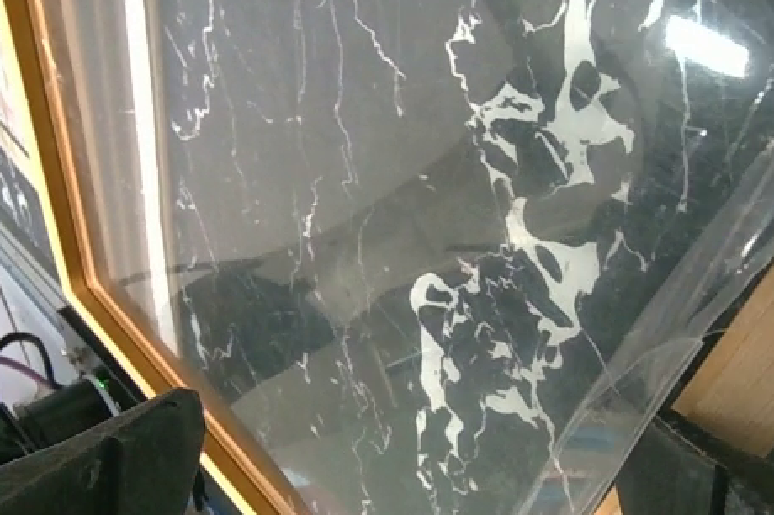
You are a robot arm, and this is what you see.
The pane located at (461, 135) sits 6.8 cm from the gripper's fingertips.
